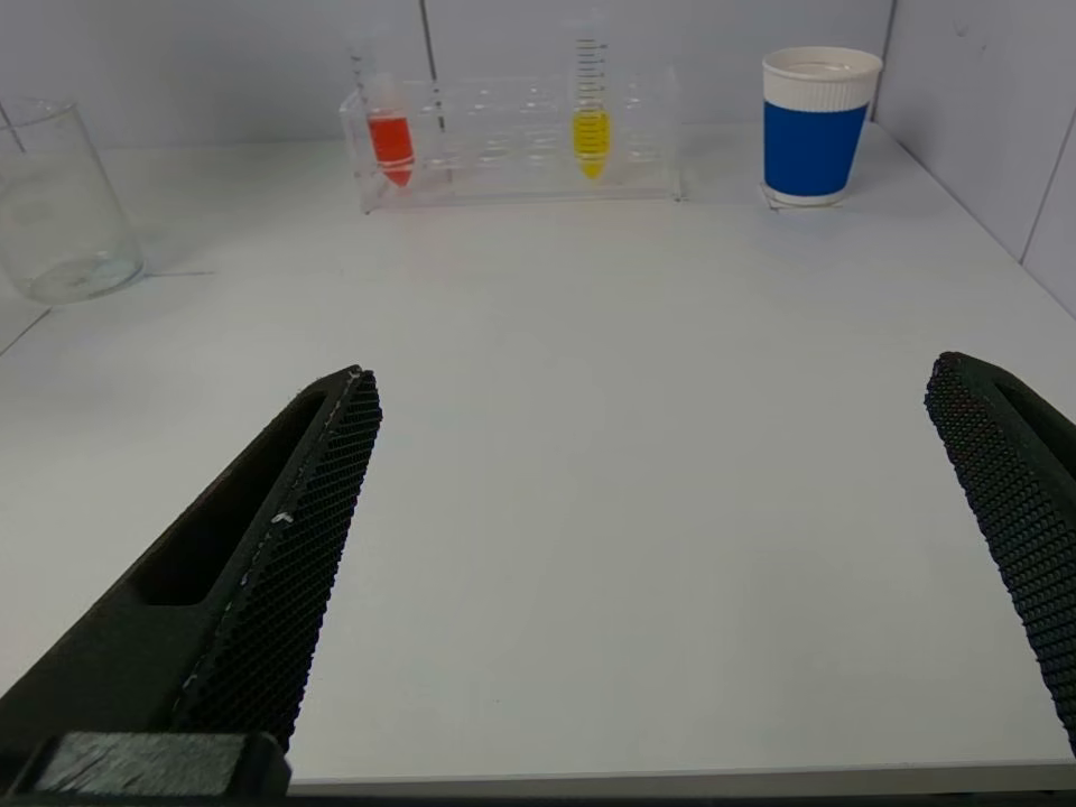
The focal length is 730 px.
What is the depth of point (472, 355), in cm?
38.4
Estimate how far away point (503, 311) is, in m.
0.419
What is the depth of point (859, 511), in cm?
28.8
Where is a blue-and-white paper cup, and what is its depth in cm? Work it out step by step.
Pixel: (818, 80)
Edges: (822, 47), (822, 204)
Span in pixels = 204 - 47 = 157 px
Physical span: about 10.7 cm
Depth = focal length * physical span / span in pixels = 730 * 10.7 / 157 = 49.8 cm
